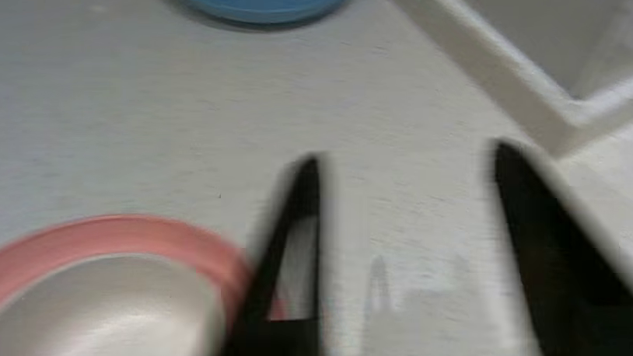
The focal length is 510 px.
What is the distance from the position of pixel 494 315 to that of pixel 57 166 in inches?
12.37

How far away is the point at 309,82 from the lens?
0.44 metres

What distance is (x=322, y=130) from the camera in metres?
0.41

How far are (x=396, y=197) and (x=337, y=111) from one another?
0.10 meters

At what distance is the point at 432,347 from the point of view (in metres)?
0.29

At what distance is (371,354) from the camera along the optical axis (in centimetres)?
29.3

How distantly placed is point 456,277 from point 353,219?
81 millimetres

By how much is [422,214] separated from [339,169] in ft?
0.23

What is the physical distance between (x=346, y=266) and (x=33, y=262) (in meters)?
0.18

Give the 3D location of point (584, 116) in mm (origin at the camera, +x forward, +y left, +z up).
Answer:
(376, -209, 49)

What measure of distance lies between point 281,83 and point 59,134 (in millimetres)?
173

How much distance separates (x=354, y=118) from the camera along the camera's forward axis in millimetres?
417

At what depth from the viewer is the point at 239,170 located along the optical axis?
14.86 inches

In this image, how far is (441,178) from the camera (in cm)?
37.8

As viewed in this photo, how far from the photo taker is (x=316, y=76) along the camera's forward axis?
1.468ft

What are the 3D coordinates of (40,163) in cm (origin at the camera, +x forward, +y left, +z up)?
(37.4, 19.2, 1.0)

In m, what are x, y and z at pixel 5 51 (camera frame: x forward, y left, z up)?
(0.443, 0.254, 0.104)

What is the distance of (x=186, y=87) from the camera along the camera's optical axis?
1.411ft
